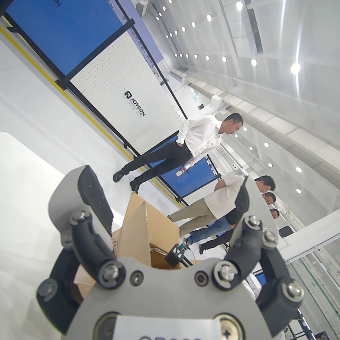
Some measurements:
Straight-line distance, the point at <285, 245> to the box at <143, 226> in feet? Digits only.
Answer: 20.1
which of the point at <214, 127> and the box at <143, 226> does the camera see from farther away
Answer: point at <214, 127>
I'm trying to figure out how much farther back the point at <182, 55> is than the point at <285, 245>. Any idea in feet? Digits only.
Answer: 5.2
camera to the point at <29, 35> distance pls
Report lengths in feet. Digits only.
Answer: 5.5
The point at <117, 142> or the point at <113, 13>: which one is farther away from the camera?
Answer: point at <117, 142>
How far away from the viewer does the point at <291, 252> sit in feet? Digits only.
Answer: 14.7
